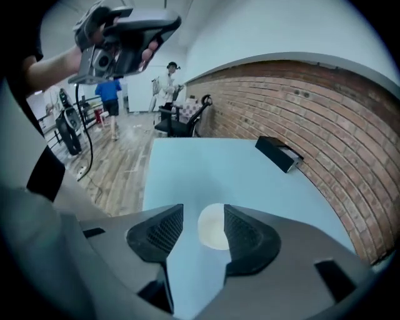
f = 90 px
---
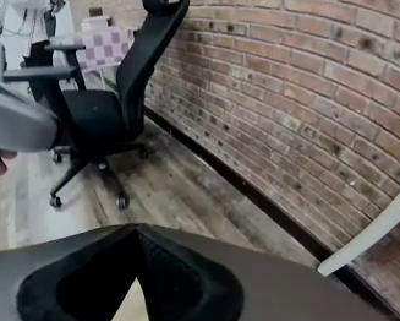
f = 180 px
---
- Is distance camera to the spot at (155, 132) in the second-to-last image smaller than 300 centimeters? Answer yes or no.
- Yes
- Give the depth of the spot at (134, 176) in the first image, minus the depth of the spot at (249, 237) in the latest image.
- 18.2 centimeters
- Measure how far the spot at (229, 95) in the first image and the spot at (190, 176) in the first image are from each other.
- 121.4 centimeters
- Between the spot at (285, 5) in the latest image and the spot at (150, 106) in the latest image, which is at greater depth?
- The spot at (150, 106) in the latest image
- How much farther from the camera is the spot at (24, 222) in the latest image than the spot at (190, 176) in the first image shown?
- 38.6 centimeters
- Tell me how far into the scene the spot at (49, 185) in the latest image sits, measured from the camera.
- 88.9 centimeters
